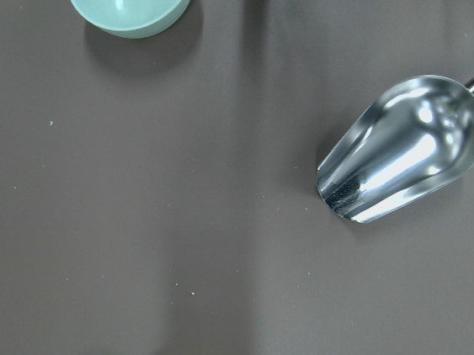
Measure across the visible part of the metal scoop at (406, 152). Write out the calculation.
Actual span ≈ 9.7 cm
Edges: (379, 97), (428, 194)
Span in the image = sqrt((428 - 379)^2 + (194 - 97)^2) = 109 px
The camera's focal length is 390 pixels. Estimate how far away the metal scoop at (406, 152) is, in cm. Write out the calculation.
Distance = focal length * actual span / span in the image = 390 * 9.7 / 109 = 34.7 cm
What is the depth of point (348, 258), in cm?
37.8
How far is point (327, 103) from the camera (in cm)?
39.1
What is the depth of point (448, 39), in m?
0.375
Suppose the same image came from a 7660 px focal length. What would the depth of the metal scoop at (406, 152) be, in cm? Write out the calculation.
Distance = focal length * actual span / span in the image = 7660 * 9.7 / 109 = 681.7 cm
